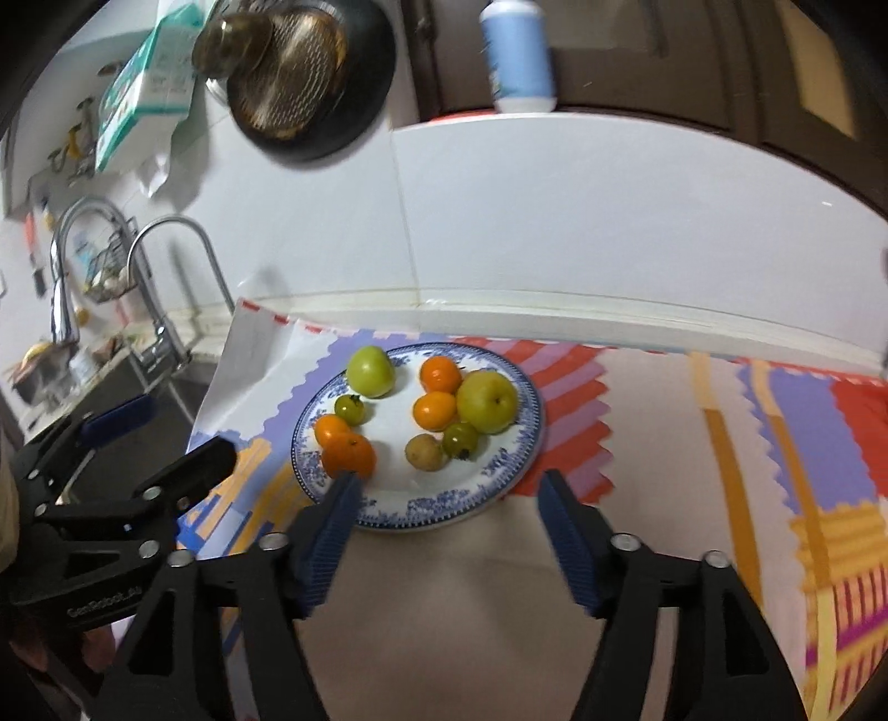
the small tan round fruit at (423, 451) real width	2.6 centimeters
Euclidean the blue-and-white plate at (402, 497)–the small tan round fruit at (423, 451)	3.6 centimeters
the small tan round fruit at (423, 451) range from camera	24.3 centimeters
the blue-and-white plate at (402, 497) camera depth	23.0 centimeters
